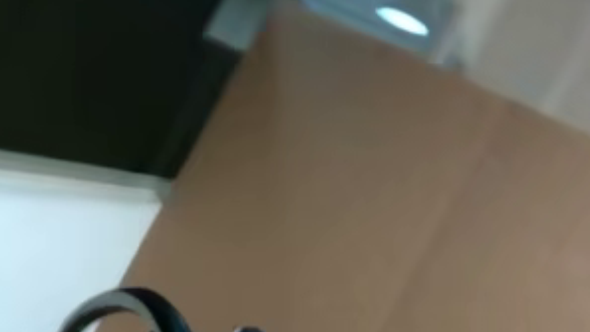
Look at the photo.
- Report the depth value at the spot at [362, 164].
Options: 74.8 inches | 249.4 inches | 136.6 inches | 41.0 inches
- 41.0 inches
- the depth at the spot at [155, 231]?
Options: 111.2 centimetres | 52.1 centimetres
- 111.2 centimetres
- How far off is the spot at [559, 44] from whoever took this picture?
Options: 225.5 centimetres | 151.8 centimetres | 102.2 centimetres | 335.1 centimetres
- 335.1 centimetres
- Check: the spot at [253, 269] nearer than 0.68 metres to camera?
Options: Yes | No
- No
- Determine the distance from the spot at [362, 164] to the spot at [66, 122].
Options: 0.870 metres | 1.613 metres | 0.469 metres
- 0.469 metres
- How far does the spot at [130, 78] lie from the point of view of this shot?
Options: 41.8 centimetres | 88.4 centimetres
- 88.4 centimetres
